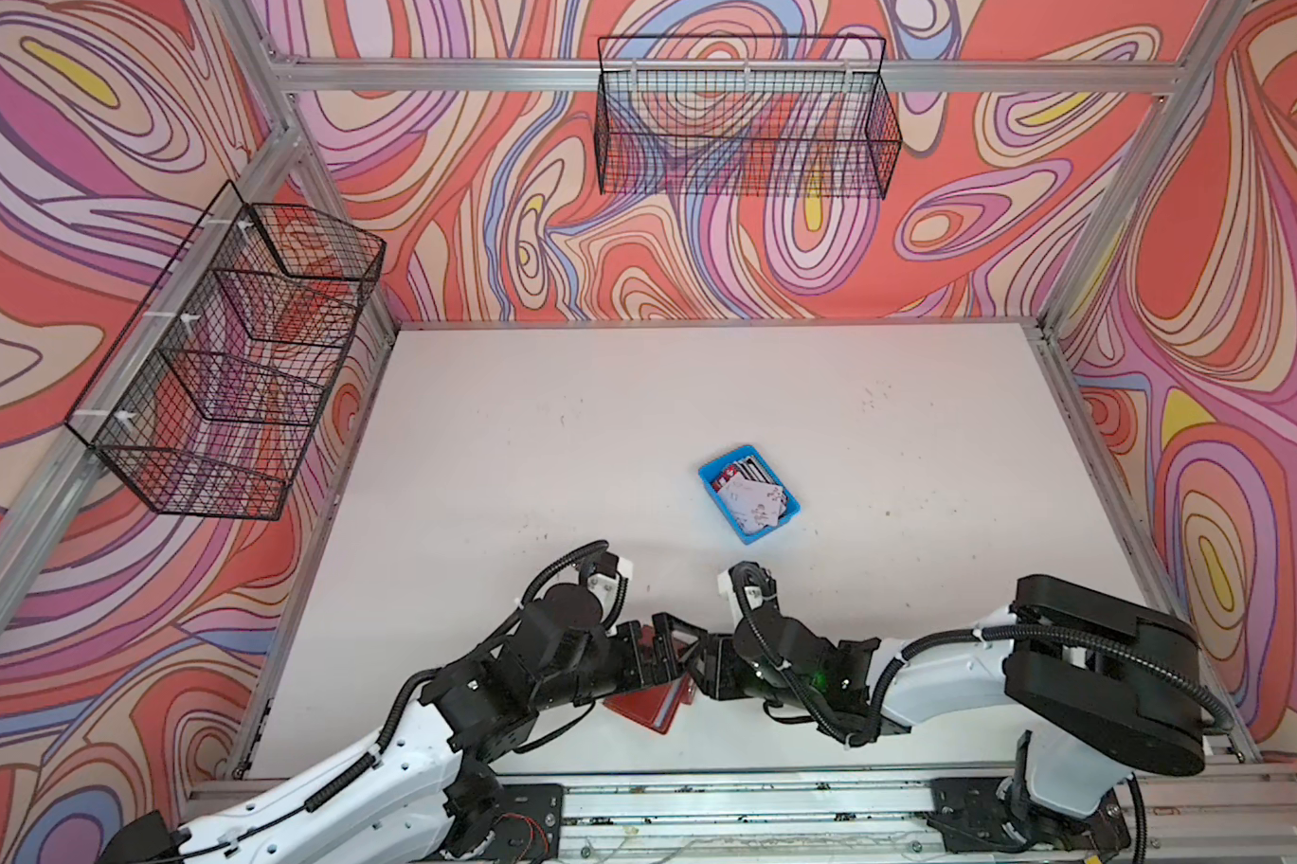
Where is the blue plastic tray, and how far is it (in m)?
(709, 474), 1.008 m
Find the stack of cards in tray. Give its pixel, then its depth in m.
(747, 474), 0.993 m
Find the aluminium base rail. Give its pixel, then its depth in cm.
(669, 851), 73.4 cm
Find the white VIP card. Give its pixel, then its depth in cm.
(758, 505), 95.5 cm
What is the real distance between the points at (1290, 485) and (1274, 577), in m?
0.111
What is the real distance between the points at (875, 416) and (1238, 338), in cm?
47.5
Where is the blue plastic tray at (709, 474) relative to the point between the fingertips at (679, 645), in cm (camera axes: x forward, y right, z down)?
22.5, 3.8, -16.7
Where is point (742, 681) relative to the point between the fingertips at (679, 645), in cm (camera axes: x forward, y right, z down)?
-3.6, 6.8, 2.6
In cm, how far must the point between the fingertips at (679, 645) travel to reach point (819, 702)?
18.4
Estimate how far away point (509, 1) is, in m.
0.878
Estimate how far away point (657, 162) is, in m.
1.052
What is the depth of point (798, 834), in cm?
74.2
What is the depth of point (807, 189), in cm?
110.2
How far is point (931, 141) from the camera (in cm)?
103.9
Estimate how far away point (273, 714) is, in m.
0.824
